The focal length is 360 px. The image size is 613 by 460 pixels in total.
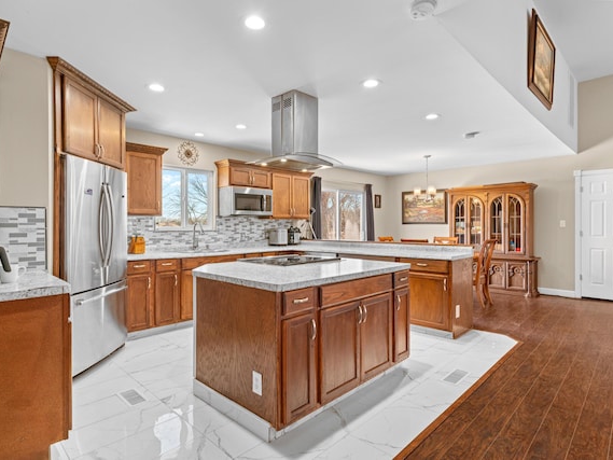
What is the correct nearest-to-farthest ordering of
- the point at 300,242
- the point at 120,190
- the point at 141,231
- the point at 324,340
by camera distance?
the point at 324,340 < the point at 120,190 < the point at 141,231 < the point at 300,242

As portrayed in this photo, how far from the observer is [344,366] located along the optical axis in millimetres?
2289

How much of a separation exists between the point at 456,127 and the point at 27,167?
14.5 feet

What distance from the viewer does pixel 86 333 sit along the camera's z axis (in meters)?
2.82

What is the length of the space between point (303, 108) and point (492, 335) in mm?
3084

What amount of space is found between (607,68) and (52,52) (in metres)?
6.99

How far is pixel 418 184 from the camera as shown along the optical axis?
26.9ft

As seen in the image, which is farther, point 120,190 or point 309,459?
point 120,190

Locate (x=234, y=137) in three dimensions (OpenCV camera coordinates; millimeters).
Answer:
(-1013, -1299, 4978)

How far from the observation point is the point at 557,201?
6076mm

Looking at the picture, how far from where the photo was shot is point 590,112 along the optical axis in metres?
5.69

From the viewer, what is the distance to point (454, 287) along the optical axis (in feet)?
11.9

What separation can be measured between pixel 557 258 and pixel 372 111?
4546 mm

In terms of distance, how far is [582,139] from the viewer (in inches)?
228

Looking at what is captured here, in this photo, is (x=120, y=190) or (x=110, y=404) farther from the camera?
(x=120, y=190)

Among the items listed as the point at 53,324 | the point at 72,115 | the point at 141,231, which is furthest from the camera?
the point at 141,231

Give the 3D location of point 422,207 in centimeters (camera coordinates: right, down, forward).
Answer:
(264, -51, 807)

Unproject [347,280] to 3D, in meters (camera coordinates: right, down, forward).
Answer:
(0.26, 0.33, 2.30)

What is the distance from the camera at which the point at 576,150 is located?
228 inches

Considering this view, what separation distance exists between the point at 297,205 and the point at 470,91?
134 inches

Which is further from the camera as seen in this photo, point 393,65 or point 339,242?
point 339,242

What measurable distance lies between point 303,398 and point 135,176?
3319mm

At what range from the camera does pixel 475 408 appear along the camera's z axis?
2274 millimetres
